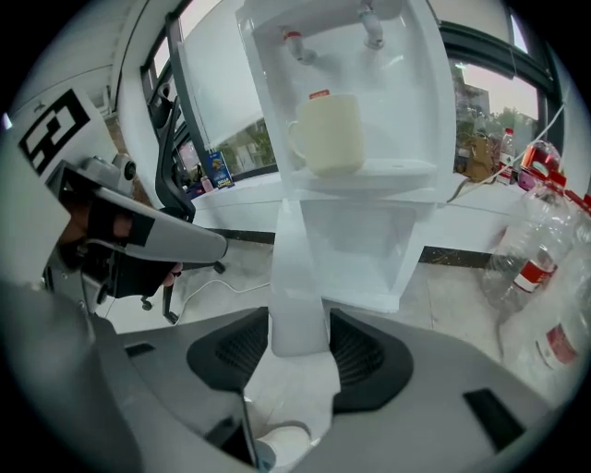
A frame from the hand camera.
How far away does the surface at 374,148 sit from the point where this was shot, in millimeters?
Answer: 181 mm from the camera.
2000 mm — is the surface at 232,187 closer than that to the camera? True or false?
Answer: True.
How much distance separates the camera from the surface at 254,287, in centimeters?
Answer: It's about 63.3 cm away.
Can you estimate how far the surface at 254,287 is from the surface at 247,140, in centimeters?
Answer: Roughly 100.4 cm in a straight line.
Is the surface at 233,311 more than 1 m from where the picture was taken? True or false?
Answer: False.
